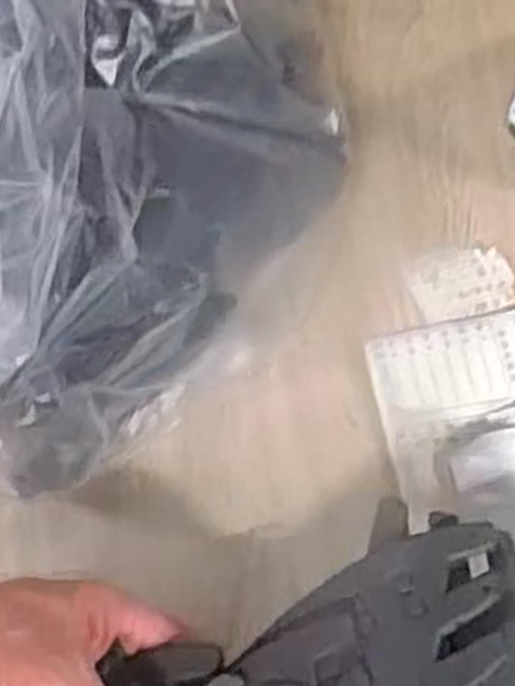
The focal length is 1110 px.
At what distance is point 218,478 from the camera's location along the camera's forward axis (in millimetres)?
517

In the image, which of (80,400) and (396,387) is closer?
(80,400)

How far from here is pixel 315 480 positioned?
0.517 metres

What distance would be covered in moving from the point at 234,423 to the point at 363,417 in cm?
6.2

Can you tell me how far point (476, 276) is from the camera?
1.857ft

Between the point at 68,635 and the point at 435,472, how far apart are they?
20.1 cm

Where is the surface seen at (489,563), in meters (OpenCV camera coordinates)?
(0.086, 0.082, 0.404)

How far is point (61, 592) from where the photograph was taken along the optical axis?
40.1cm

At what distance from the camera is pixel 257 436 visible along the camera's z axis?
0.526m

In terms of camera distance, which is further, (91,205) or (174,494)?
(174,494)

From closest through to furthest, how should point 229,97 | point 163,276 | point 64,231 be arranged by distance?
point 64,231
point 163,276
point 229,97

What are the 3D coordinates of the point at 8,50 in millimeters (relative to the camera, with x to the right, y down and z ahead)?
(-79, -91, 369)

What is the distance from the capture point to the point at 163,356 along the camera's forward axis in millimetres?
467

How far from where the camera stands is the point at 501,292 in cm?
56.3

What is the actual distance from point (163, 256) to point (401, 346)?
6.17 inches

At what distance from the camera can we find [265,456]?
0.523 meters

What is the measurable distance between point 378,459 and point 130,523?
0.394ft

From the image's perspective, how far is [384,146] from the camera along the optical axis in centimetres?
60.2

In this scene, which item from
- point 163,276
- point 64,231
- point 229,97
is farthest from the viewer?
point 229,97

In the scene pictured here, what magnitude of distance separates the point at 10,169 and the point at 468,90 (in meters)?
0.332

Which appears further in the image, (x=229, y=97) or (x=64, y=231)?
(x=229, y=97)

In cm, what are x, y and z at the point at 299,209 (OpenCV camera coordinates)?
(1.9, -5.8, 50.7)

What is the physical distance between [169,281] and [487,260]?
200mm
